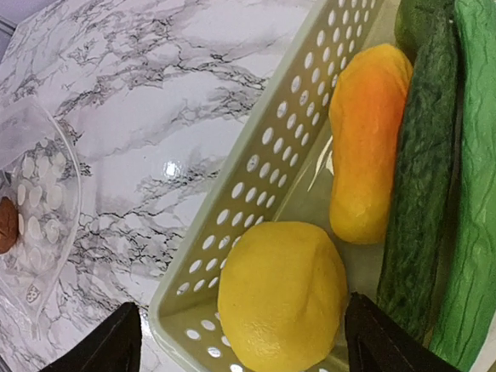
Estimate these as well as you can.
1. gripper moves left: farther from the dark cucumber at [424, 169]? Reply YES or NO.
YES.
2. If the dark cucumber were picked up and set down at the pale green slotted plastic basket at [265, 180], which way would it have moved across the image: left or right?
left
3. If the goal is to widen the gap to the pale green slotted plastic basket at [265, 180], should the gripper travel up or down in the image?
down
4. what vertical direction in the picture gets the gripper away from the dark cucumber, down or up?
down
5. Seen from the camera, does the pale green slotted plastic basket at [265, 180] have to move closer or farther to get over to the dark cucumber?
closer
